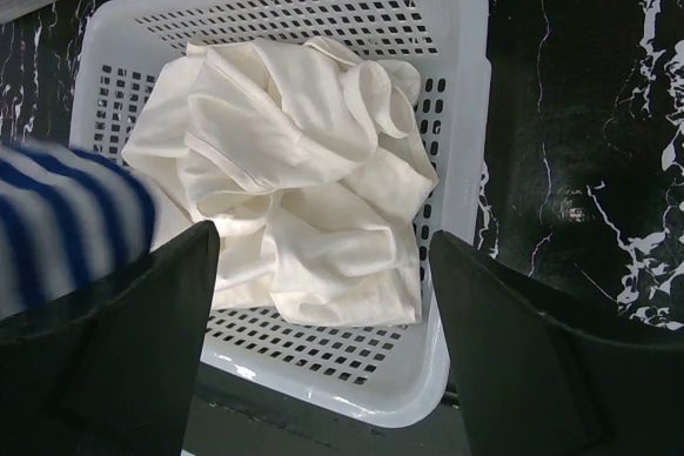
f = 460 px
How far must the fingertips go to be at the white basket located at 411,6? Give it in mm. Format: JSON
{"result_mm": 197}
